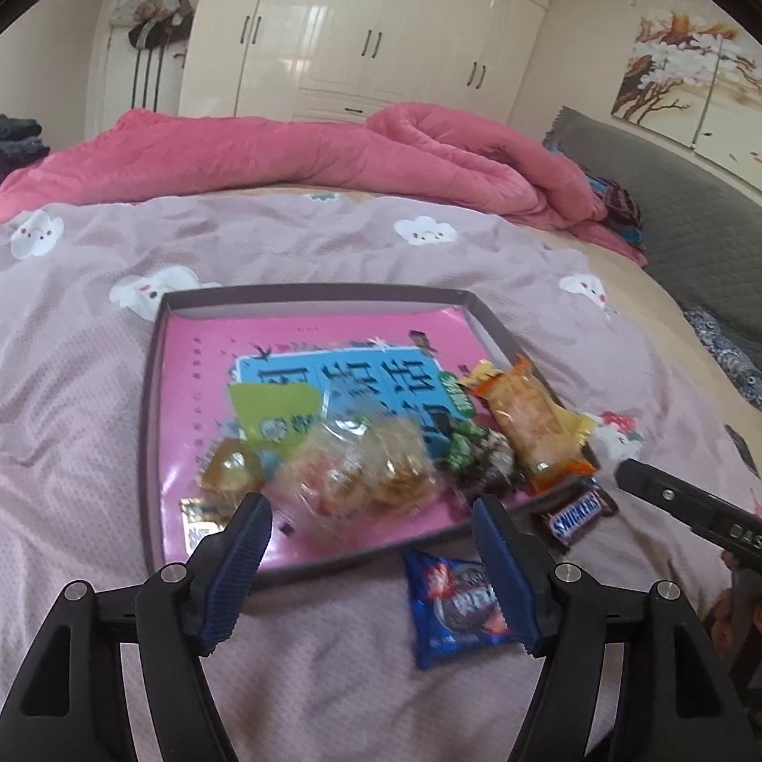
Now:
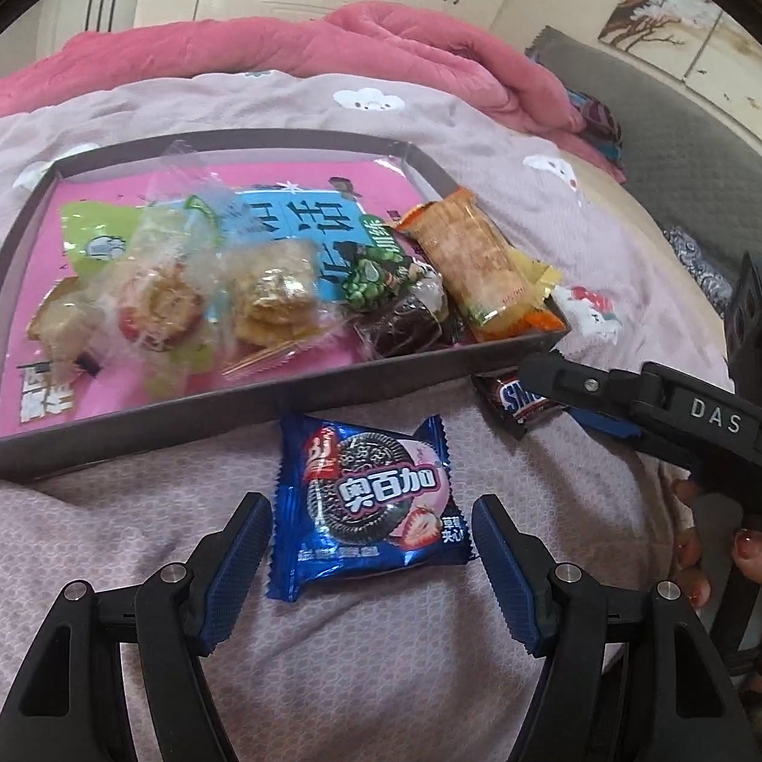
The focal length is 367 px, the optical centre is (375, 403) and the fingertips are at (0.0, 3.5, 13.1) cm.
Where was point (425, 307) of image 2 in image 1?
[502, 474]
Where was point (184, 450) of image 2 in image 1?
[340, 578]
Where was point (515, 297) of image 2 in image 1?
[561, 454]
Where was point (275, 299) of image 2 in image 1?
[405, 475]
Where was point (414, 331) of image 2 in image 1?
[495, 492]
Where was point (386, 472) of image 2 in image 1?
[481, 589]
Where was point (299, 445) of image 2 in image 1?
[421, 572]
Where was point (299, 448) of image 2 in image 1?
[421, 575]
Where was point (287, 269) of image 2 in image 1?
[409, 449]
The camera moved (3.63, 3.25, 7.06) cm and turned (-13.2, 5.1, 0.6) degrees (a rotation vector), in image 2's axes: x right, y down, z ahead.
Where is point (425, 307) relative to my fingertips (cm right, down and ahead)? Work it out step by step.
Same point in image 1: (502, 474)
Lens distortion: too large to triangulate
Estimated depth ≈ 14.9 cm
Right of the camera = (x - centre x) × depth / focal length = (425 - 375) × 14.9 / 367 = 2.0 cm
Down from the camera = (y - centre y) × depth / focal length = (307 - 403) × 14.9 / 367 = -3.9 cm
From the fingertips = (right, down, depth) - fingertips = (2.0, -3.9, 14.9) - (0.0, 3.5, 13.1) = (2.0, -7.4, 1.8) cm
Between the fingers? no
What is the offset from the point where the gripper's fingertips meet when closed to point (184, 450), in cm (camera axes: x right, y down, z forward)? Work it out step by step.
Same point in image 1: (340, 578)
Lens distortion: too large to triangulate
Estimated depth ≈ 12.2 cm
Right of the camera ≈ -7.1 cm
Down from the camera ≈ 1.7 cm
From the fingertips = (right, down, depth) - fingertips = (-7.1, 1.7, 12.2) - (0.0, 3.5, 13.1) = (-7.1, -1.8, -0.9) cm
Between the fingers? no
